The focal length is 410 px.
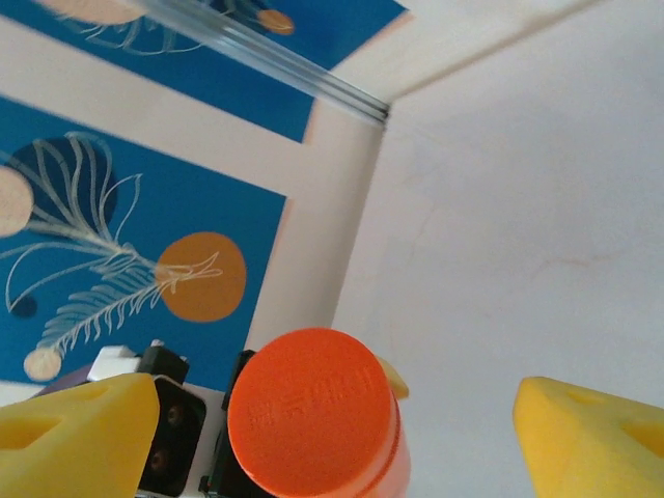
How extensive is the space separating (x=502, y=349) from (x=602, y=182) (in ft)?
0.619

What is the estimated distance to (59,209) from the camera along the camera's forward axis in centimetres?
63.3

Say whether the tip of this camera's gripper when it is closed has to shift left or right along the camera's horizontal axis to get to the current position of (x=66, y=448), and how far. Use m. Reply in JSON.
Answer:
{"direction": "left", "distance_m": 0.043}

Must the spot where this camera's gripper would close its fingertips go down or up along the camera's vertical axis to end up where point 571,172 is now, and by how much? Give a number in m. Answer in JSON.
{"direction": "up", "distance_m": 0.111}

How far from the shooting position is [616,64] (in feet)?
1.307

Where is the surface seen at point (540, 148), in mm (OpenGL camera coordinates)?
(235, 112, -452)

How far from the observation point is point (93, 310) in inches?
25.85

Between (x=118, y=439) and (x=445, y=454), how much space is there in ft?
1.475

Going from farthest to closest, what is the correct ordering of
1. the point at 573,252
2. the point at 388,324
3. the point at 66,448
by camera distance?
the point at 388,324 > the point at 573,252 > the point at 66,448

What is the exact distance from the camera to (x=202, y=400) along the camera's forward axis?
18.9 centimetres

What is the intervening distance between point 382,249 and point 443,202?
14.4 cm

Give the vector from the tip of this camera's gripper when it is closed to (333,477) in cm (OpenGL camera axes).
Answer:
(0.0, -2.6, -1.2)

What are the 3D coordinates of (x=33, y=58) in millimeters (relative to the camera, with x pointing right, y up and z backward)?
(-451, 290, -614)

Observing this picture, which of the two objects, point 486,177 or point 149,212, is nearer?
point 486,177

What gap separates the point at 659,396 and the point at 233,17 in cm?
75.7

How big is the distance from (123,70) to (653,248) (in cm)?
74.9

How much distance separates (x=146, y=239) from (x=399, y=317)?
0.438 metres

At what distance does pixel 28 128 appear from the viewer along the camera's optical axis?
614 millimetres

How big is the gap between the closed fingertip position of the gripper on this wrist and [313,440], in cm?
2.7

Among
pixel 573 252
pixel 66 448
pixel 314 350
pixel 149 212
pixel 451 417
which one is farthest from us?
pixel 149 212

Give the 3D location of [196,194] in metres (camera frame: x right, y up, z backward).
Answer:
(-0.235, 0.096, -0.718)

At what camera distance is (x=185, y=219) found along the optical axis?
711mm

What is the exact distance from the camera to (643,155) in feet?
1.156

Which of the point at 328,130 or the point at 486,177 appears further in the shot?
the point at 328,130

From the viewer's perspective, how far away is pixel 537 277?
16.18 inches

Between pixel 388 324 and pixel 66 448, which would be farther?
pixel 388 324

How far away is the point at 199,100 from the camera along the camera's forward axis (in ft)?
2.346
